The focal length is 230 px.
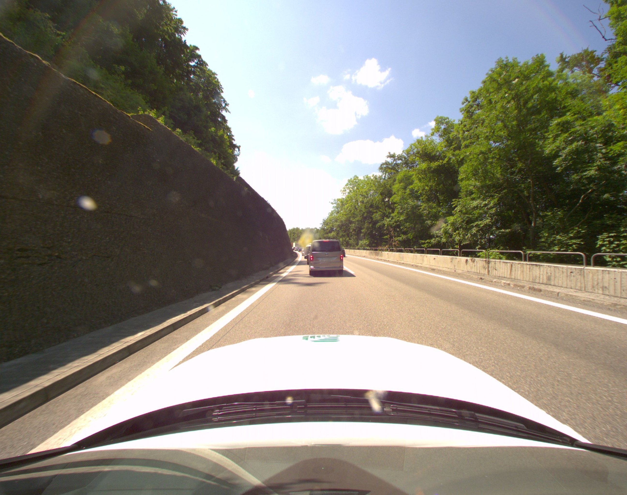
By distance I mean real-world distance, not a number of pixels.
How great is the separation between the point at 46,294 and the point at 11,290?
367 mm

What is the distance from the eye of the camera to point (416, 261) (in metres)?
18.0

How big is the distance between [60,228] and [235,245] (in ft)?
24.6

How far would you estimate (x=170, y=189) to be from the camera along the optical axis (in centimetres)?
725

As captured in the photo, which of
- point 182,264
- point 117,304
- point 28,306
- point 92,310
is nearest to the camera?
point 28,306

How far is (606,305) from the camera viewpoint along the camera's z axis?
18.2ft

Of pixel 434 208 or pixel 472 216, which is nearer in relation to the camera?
pixel 472 216

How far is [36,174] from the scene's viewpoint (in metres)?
3.71

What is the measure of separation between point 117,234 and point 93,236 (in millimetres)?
544

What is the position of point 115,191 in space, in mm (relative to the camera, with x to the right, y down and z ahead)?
(-4413, -1174, 5109)

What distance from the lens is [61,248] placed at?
12.3 ft

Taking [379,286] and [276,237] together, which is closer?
[379,286]

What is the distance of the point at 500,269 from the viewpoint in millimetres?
9852

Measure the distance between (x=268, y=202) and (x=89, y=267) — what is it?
87.0 ft

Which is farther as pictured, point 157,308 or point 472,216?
point 472,216

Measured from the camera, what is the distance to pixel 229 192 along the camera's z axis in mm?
13024

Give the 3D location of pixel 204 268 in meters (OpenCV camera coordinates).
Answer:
(-3.78, 0.73, 7.84)

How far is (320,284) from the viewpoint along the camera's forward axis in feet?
30.9

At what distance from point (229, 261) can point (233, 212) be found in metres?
3.56

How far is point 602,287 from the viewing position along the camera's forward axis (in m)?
6.27

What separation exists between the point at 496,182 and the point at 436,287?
1196 centimetres

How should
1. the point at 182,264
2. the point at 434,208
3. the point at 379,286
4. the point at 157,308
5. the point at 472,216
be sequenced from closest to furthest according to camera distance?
the point at 157,308, the point at 182,264, the point at 379,286, the point at 472,216, the point at 434,208

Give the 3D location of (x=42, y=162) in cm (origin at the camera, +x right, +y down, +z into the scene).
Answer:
(-452, -136, 385)
